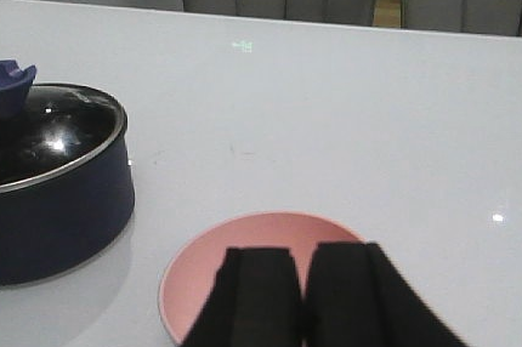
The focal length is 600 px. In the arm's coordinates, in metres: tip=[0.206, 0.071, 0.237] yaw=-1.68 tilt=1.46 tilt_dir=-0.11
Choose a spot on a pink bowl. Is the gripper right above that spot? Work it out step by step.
Pink bowl: pixel (188, 279)
Spot straight below the gripper: (304, 290)
Gap right in the image ~ -0.081 m
Gap up in the image ~ 0.203 m
Image right, in the arm's axes = (cos(yaw), sin(yaw)) = (cos(-1.68), sin(-1.68)) = (-0.109, -0.994)
Image up, in the arm's axes = (-sin(yaw), cos(yaw)) = (0.994, -0.109)
Move = gap right * image right + gap up * image up = -0.081 * (-0.109, -0.994) + 0.203 * (0.994, -0.109) = (0.211, 0.058) m
Goal = tip + move = (0.206, 0.071) + (0.211, 0.058) = (0.417, 0.129) m
Length of the move = sqrt(0.211**2 + 0.058**2) = 0.219 m
Lined up (within 0.02 m)? 0.219 >= 0.02, so no
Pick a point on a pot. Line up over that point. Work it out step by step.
Pot: pixel (18, 186)
Spot straight below the gripper: (304, 290)
Gap right in the image ~ -0.192 m
Gap up in the image ~ 0.248 m
Image right, in the arm's axes = (cos(yaw), sin(yaw)) = (cos(-1.68), sin(-1.68)) = (-0.109, -0.994)
Image up, in the arm's axes = (-sin(yaw), cos(yaw)) = (0.994, -0.109)
Move = gap right * image right + gap up * image up = -0.192 * (-0.109, -0.994) + 0.248 * (0.994, -0.109) = (0.267, 0.164) m
Goal = tip + move = (0.206, 0.071) + (0.267, 0.164) = (0.473, 0.235) m
Length of the move = sqrt(0.267**2 + 0.164**2) = 0.313 m
Lined up before the move (within 0.02 m)? 0.313 >= 0.02, so no
